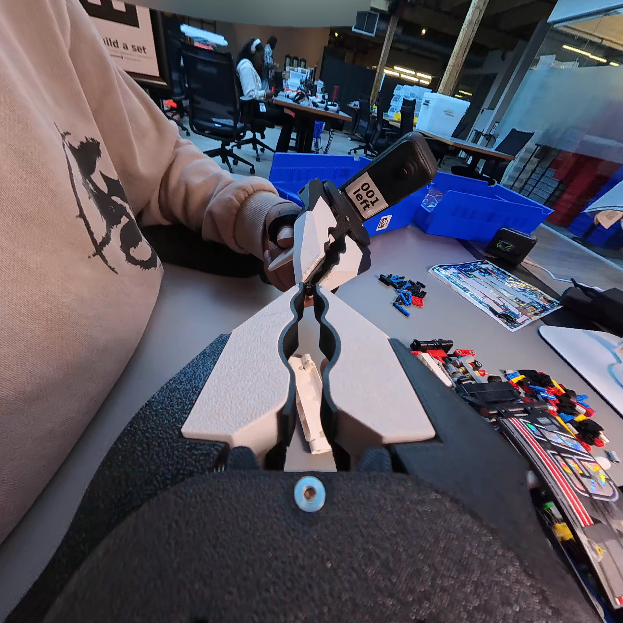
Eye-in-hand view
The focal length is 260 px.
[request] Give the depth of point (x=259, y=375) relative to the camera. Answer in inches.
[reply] Point (x=259, y=375) sits about 3.1 in away.
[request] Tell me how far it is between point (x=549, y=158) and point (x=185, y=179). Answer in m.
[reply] I'd say 5.992 m.
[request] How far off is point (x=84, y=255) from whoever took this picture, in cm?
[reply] About 19.3 cm.
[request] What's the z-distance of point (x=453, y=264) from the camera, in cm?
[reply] Approximately 51.7 cm.
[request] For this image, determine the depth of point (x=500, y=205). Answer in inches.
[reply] Around 22.8 in.
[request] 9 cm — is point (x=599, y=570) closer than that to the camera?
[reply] no
